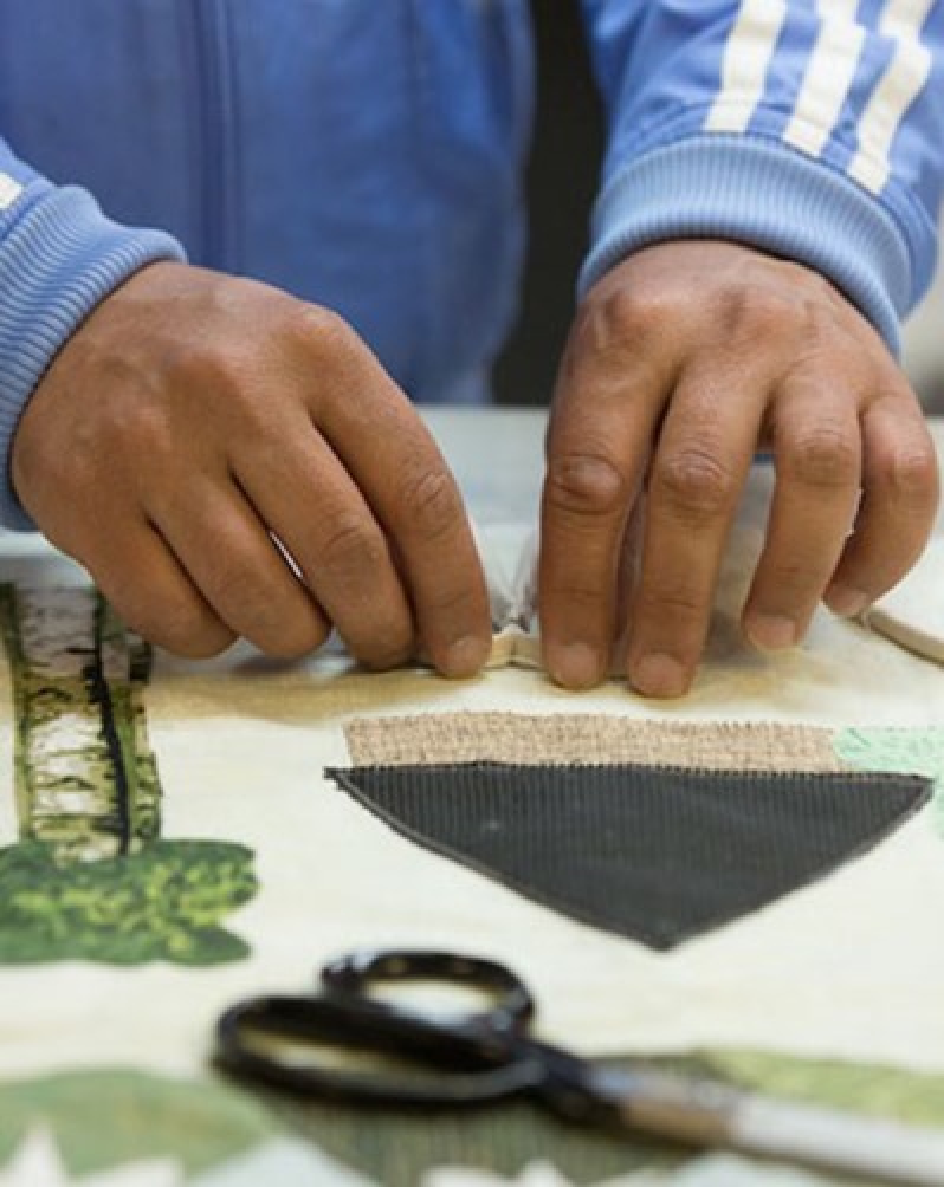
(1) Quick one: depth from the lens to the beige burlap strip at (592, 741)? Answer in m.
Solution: 0.840 metres.
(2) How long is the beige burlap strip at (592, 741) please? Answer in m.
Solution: 0.130 metres.
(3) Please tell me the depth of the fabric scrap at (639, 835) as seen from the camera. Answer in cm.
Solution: 78.1 centimetres.
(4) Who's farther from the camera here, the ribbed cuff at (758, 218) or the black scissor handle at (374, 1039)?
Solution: The ribbed cuff.
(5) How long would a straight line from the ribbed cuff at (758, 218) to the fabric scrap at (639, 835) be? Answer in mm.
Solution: 272 millimetres.
